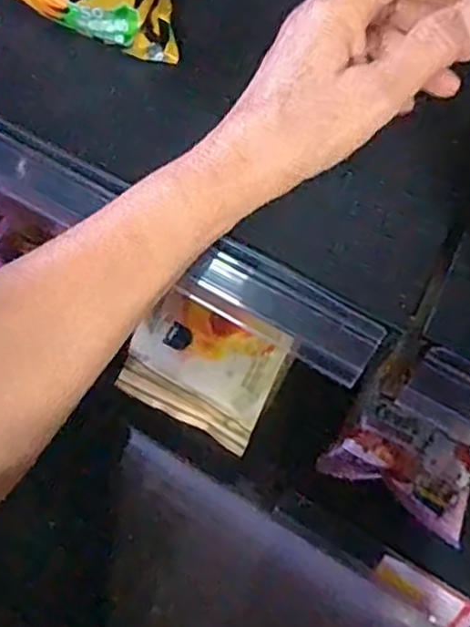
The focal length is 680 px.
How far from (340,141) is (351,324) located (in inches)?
15.70

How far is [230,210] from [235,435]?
402 mm

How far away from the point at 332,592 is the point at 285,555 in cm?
4.8

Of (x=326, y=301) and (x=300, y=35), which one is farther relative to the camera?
(x=326, y=301)

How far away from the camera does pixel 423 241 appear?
654mm

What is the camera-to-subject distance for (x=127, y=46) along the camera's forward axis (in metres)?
0.423

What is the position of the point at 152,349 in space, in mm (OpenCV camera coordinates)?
(-81, 32, 671)

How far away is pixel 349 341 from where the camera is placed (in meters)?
0.683

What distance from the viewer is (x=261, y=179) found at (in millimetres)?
301

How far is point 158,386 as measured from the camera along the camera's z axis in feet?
2.237

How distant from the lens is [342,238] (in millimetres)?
677

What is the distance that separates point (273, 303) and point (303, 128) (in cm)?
39.2

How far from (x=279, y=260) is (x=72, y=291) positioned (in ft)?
1.301

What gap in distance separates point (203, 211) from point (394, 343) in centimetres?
41.5

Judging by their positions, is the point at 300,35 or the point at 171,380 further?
the point at 171,380

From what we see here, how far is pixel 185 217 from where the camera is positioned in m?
0.300

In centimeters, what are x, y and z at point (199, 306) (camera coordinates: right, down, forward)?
(-3.6, -1.0, 67.5)

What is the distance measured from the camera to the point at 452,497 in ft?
2.286

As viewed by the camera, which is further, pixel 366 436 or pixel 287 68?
pixel 366 436

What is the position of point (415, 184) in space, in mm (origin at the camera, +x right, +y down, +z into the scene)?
(165, -123, 652)

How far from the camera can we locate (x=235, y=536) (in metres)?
0.689
